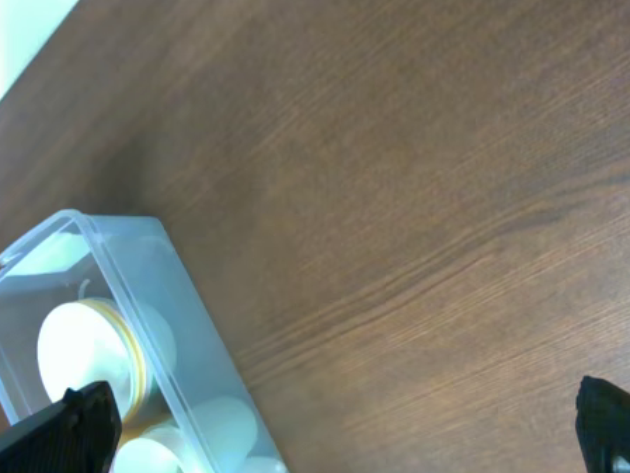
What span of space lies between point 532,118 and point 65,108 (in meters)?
0.461

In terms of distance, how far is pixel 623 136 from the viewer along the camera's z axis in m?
0.287

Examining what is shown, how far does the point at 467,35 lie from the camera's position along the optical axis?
322mm

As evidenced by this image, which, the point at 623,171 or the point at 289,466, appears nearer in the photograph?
the point at 623,171

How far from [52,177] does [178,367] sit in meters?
0.285

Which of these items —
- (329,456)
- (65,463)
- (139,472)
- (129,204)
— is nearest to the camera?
(65,463)

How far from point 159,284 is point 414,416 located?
24.4 cm

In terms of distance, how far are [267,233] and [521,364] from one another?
0.231 meters

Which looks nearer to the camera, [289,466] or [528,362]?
[528,362]

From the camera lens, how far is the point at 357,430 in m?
0.389

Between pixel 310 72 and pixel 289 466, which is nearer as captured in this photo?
pixel 310 72

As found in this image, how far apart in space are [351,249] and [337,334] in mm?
75

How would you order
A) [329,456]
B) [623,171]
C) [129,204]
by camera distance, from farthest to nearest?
1. [129,204]
2. [329,456]
3. [623,171]

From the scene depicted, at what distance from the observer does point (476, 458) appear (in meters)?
0.348

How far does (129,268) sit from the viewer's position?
38.2 centimetres

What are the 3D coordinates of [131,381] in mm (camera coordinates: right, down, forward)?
(-155, 122, 391)

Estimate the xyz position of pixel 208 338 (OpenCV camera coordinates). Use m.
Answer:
(-0.097, 0.094, 0.421)

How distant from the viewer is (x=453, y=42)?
1.069 feet

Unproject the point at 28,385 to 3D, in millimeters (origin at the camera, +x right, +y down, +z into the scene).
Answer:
(-270, 141, 439)

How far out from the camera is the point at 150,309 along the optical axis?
0.378 metres

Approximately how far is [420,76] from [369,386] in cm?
25.2

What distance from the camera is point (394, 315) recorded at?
0.365m

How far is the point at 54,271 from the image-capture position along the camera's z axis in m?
0.468
